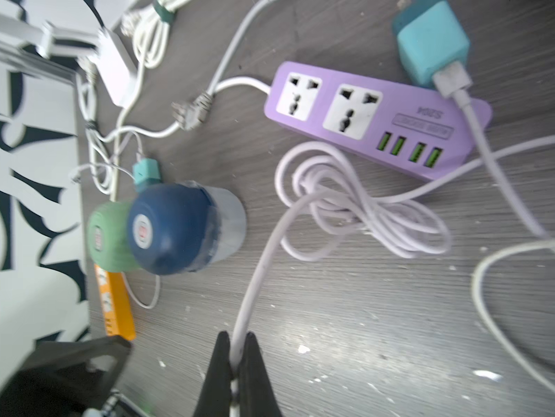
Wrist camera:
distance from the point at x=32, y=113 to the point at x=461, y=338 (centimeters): 87
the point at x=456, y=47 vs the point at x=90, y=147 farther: point at x=90, y=147
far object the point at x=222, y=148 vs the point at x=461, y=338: point at x=222, y=148
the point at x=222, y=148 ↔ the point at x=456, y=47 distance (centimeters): 23
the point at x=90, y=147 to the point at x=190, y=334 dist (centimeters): 45
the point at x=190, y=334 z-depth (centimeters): 34
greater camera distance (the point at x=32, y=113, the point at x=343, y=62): point at x=32, y=113
